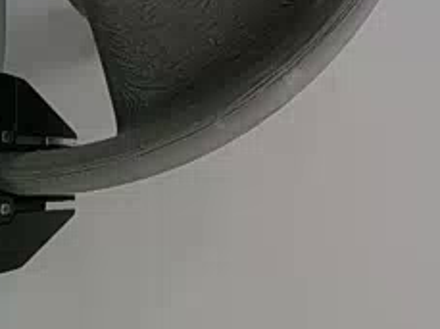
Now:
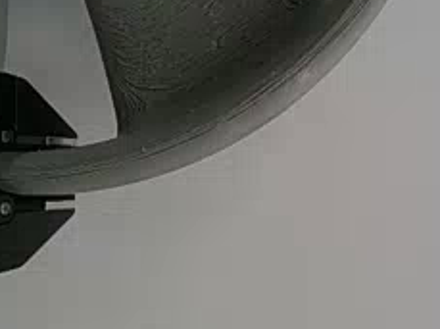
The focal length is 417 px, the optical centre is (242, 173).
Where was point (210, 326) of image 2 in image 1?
[196, 314]
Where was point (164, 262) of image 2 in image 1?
[164, 266]
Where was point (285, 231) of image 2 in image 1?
[251, 245]
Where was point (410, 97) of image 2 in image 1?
[340, 152]
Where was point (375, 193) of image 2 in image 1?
[316, 219]
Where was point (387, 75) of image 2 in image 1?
[324, 137]
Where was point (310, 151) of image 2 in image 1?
[270, 188]
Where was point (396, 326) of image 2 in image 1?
[332, 317]
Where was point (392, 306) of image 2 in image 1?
[329, 302]
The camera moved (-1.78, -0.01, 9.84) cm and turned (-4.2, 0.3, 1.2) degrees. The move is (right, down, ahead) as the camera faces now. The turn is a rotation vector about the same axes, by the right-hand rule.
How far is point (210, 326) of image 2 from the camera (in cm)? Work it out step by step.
Match in image 1: (196, 314)
Lens distortion: small
With the camera's turn undone = (196, 314) rotated by (4.2, -0.3, -1.2) degrees = (197, 282)
Parallax in y = 282 − 326 = -44 px
Pixels from centre = 282 − 173 = 109 px
Depth = (focal length × move down − pixels from centre × move ahead) / parallax = (417 × (-0.01) − 109 × 9.84) / (-44) = (-4.17 − 1072.56) / (-44) = -1076.73 / (-44) = 24.5 cm
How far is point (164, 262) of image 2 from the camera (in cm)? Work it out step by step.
Match in image 1: (164, 266)
Lens distortion: small
With the camera's turn undone = (164, 266) rotated by (4.2, -0.3, -1.2) degrees = (164, 236)
Parallax in y = 236 − 262 = -26 px
Pixels from centre = 236 − 173 = 63 px
Depth = (focal length × move down − pixels from centre × move ahead) / parallax = (417 × (-0.01) − 63 × 9.84) / (-26) = (-4.17 − 619.92) / (-26) = -624.09 / (-26) = 24.0 cm
